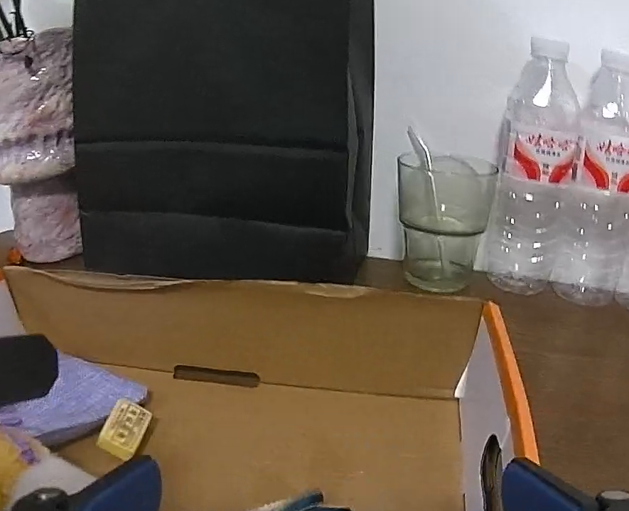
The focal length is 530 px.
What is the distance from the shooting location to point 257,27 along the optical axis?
14.42 inches

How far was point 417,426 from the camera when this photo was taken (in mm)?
289

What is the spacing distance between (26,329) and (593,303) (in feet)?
1.557

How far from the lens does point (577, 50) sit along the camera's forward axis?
0.403m

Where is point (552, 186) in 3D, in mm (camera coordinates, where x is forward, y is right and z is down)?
(404, 194, -62)

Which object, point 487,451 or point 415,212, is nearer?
point 487,451

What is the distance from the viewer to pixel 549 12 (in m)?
0.398

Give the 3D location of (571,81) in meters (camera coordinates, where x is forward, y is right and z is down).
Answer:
(0.413, 0.223, -0.162)

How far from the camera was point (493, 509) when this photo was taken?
0.192 metres

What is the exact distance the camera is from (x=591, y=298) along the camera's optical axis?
434 mm

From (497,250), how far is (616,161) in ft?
0.437

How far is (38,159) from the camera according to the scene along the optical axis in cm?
46.1

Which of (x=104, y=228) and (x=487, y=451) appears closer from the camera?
(x=487, y=451)

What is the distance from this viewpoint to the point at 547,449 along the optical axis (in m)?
0.271

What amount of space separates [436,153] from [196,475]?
35.3 cm

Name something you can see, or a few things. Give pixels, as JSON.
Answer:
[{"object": "glass", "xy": [443, 222]}]

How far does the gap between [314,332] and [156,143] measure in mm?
224

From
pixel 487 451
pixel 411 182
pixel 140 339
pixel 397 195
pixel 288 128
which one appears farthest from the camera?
pixel 397 195
